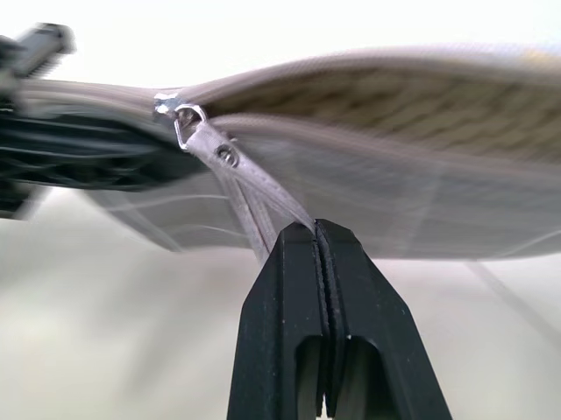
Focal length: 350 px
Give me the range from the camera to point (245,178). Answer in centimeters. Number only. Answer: 8.7
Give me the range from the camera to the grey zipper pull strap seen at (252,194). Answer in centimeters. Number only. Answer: 9.3
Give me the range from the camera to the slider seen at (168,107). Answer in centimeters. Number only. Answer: 8.7
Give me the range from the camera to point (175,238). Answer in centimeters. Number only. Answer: 15.7
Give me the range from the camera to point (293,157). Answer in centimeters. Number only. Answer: 9.3
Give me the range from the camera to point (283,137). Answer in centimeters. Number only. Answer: 8.8
